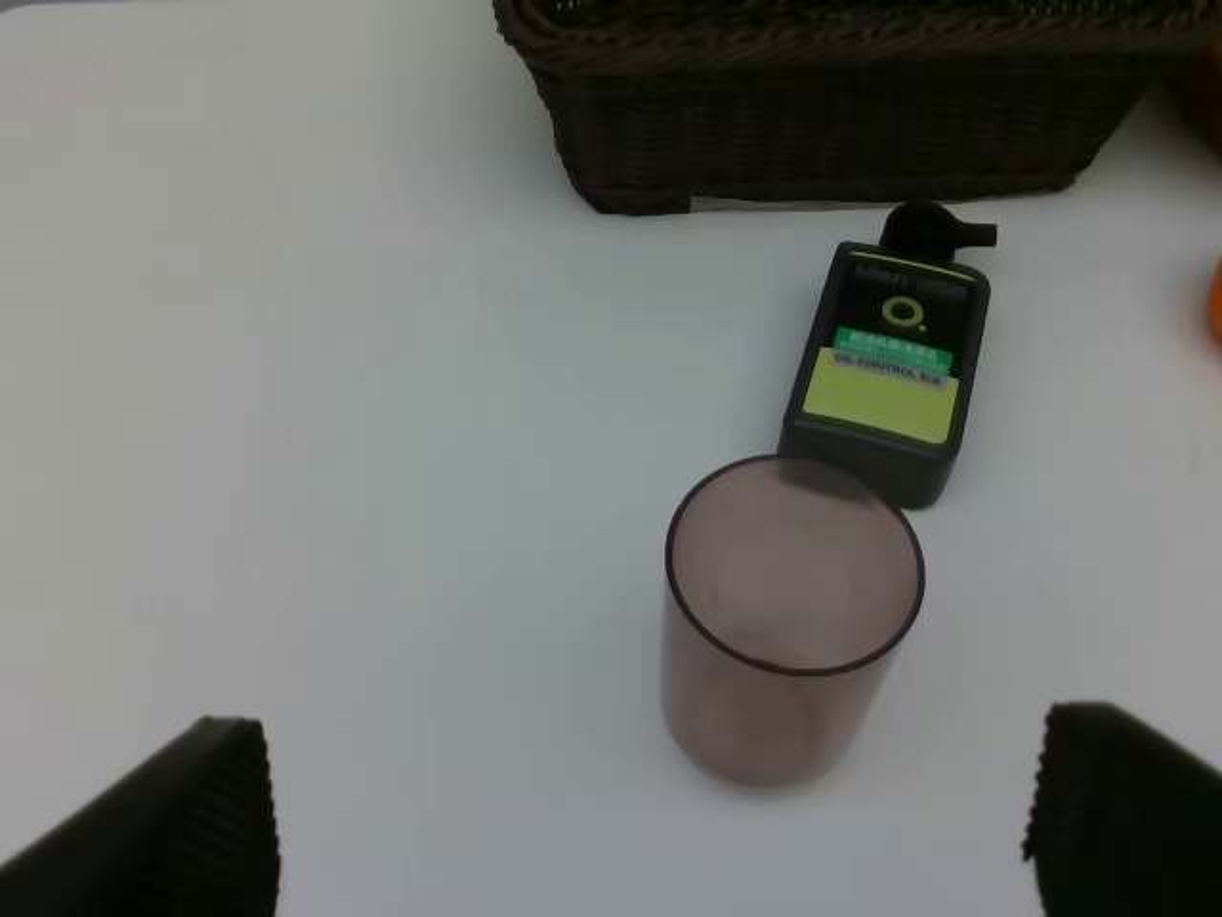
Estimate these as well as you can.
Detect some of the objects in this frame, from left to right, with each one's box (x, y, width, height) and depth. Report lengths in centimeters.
1. dark wicker basket: [495, 0, 727, 214], 47.6 cm
2. brown translucent cup: [663, 457, 261, 330], 36.8 cm
3. black pump bottle: [779, 203, 218, 305], 43.1 cm

